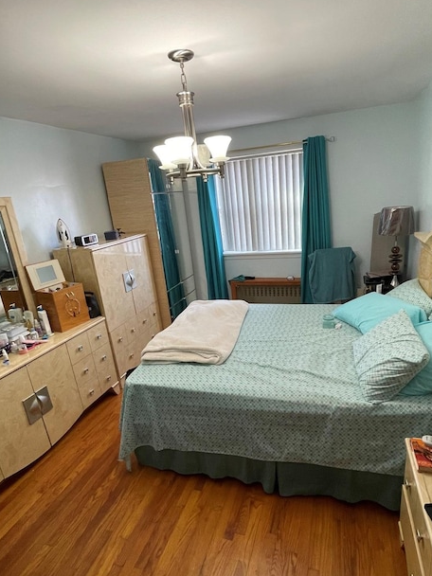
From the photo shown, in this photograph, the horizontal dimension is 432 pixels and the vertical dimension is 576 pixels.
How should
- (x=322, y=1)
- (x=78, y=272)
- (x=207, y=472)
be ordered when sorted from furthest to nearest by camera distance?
(x=78, y=272), (x=207, y=472), (x=322, y=1)

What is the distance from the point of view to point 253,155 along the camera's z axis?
388cm

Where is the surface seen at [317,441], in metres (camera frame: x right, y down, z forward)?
(0.54, 0.81, 1.63)

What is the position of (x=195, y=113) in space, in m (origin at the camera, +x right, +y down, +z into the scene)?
(-0.17, -1.59, 3.04)

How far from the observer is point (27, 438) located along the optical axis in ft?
7.17

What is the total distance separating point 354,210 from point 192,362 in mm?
2719

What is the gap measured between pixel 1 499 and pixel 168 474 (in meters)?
1.01

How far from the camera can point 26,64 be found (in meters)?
1.75

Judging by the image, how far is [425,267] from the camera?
2.48 meters

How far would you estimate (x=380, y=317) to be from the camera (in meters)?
2.11

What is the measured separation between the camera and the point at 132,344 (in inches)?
131

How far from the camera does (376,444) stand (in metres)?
1.53

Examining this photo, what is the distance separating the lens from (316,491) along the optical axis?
173 centimetres

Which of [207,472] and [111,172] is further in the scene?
[111,172]

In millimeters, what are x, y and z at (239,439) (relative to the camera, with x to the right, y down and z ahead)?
(138, 862, 1799)

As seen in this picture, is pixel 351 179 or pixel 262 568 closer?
pixel 262 568

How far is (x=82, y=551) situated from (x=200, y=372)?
1.06 m

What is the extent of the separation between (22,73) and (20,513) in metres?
2.46

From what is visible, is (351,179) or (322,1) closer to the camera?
(322,1)

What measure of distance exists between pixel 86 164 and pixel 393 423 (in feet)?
11.6

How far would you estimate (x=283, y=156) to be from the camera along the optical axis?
3816mm

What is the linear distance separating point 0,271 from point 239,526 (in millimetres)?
2375

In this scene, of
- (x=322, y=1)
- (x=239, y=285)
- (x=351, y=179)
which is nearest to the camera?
(x=322, y=1)
